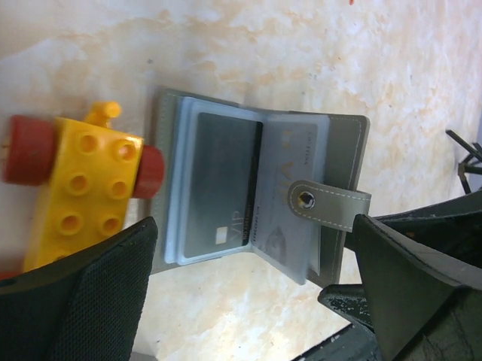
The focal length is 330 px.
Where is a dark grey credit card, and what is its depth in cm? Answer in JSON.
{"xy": [228, 135], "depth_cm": 19.9}
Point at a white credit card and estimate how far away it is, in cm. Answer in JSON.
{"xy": [294, 131], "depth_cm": 19.3}
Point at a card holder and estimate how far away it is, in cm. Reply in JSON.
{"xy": [343, 150], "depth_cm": 17.6}
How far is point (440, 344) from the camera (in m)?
0.08
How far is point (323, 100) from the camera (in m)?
0.28
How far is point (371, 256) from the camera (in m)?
0.12
